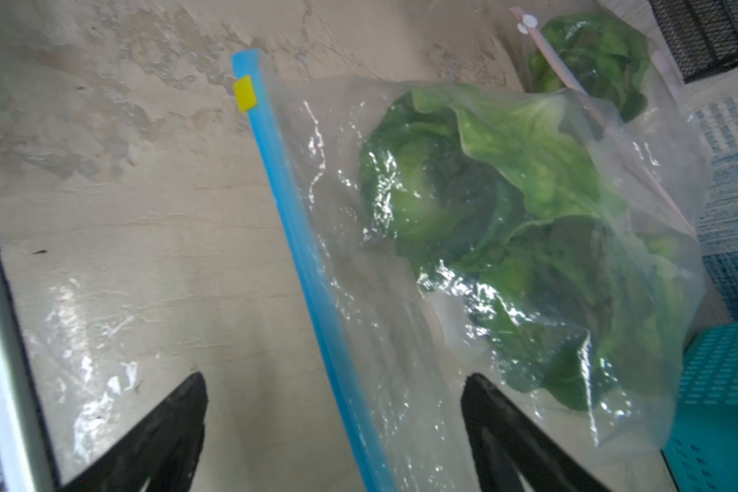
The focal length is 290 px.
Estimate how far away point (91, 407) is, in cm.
13.8
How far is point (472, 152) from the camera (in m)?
0.138
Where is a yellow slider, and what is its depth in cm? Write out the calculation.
Position in the image: (245, 92)
Endpoints: (241, 77), (249, 109)
Size in the image = √((249 − 241)² + (109 − 77)²) = 33 px
True size ≈ 1.4 cm
Depth = focal length × true size / size in the image = 290 × 1.4 / 33 = 12.3 cm
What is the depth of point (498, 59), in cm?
33.9
